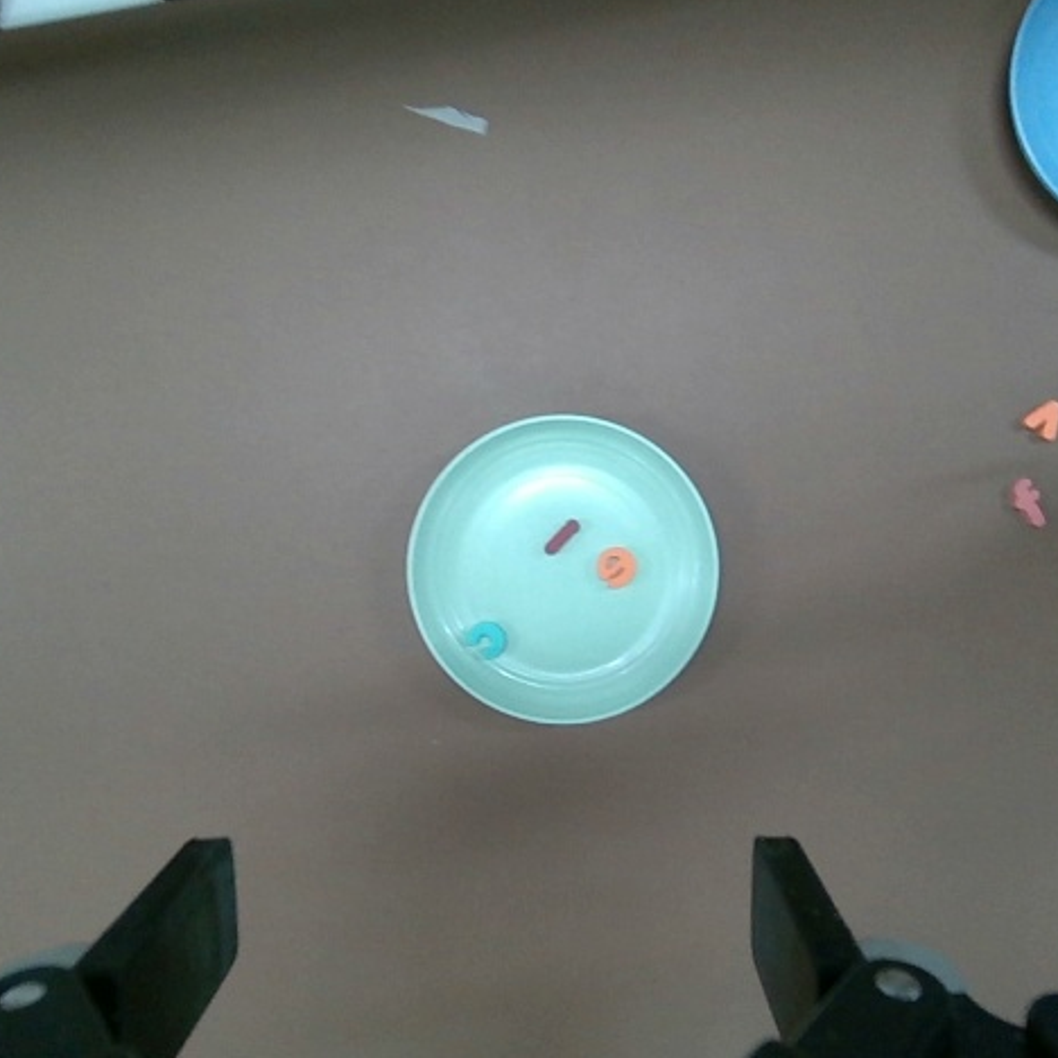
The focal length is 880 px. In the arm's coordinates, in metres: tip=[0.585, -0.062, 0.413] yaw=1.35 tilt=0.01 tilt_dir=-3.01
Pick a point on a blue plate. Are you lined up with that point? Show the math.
Blue plate: at (561, 543)
Where the gripper would land: (539, 570)
Error right in the image ≈ 0.015 m
Error up in the image ≈ 0.018 m
Image right, in the arm's axes = (cos(yaw), sin(yaw)) = (cos(1.35), sin(1.35)) = (0.219, 0.976)
Image up, in the arm's axes = (-sin(yaw), cos(yaw)) = (-0.976, 0.219)
Move = error right * image right + error up * image up = 0.015 * (0.219, 0.976) + 0.018 * (-0.976, 0.219) = (-0.014, 0.019) m
Target = tip + move = (0.585, -0.062) + (-0.014, 0.019) = (0.571, -0.043) m
Length of the move = sqrt((-0.014)^2 + 0.019^2) = 0.024 m
Lined up (within 0.02 m)? 0.024 >= 0.02, so no
